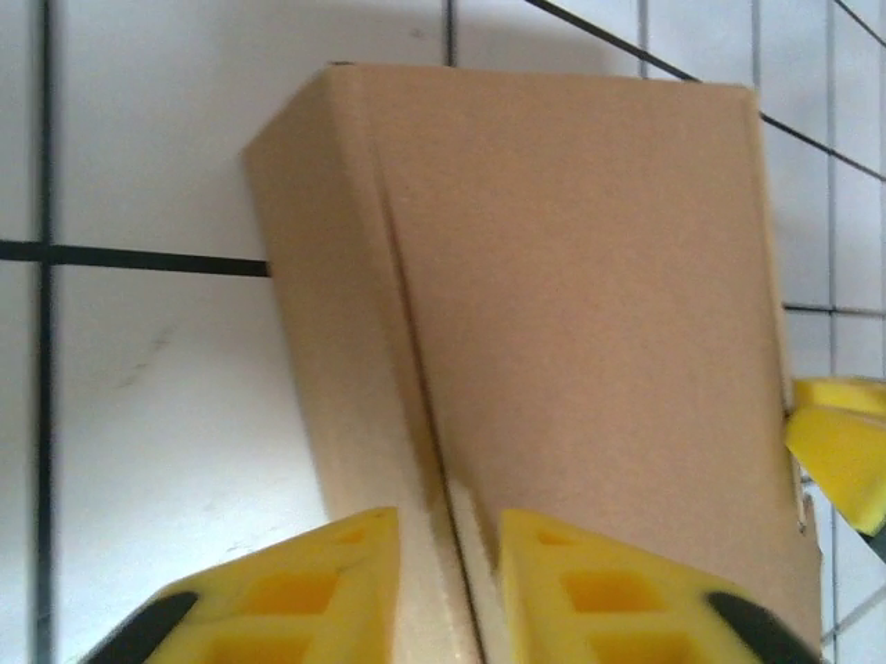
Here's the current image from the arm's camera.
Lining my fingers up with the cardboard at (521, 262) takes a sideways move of 1.5 centimetres right.
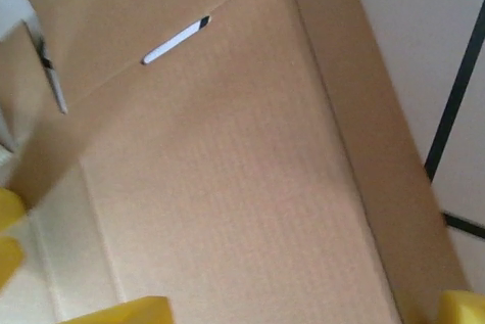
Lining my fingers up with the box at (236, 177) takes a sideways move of 2.5 centimetres left.
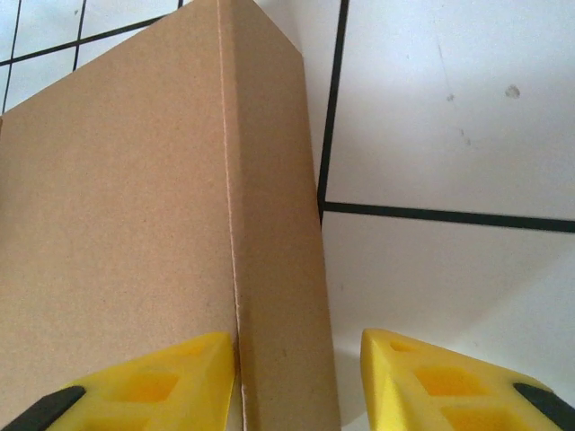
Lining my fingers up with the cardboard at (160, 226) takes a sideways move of 4.3 centimetres left.
